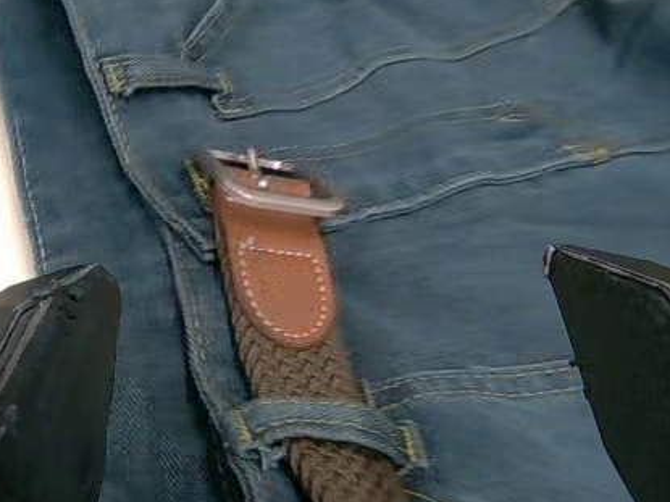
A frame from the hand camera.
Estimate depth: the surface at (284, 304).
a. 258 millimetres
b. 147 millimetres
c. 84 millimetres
b.
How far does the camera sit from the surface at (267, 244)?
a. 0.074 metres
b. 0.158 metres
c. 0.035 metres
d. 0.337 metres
b.
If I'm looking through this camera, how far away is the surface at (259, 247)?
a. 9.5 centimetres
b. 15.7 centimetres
b.
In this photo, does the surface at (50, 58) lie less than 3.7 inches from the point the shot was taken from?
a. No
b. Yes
a.
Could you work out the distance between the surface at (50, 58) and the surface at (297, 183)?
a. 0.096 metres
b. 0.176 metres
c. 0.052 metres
a.
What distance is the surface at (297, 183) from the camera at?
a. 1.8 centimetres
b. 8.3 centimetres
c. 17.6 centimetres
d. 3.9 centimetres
c.
